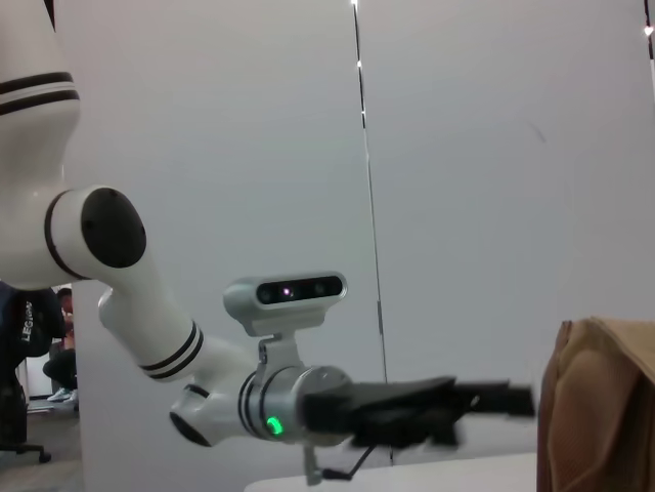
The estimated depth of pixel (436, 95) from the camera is eighty-five centimetres.
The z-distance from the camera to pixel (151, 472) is eighty centimetres.
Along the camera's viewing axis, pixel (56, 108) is forty-one centimetres out.
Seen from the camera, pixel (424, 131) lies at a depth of eighty-five centimetres.
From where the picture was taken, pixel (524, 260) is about eighty-five centimetres away.
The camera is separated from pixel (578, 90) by eighty-six centimetres.
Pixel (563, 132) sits eighty-six centimetres from the camera.
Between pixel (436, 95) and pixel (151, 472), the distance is sixty-two centimetres.
